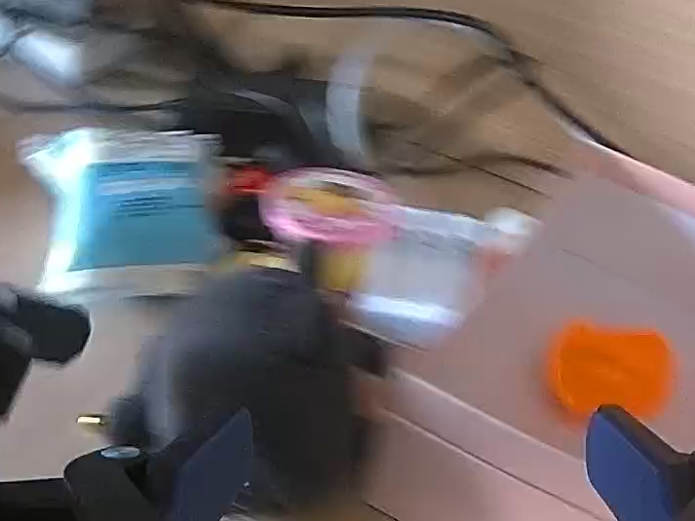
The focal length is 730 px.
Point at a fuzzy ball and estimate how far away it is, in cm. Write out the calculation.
Location: (260, 365)
Edges: (164, 321), (368, 428)
Apparent size = sqrt((368 - 164)**2 + (428 - 321)**2) = 230 px
Real size ~ 6.7 cm
Depth = focal length * real size / apparent size = 730 * 6.7 / 230 = 21.3 cm
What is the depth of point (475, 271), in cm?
32.5
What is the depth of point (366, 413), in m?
0.204
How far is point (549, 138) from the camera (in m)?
0.398
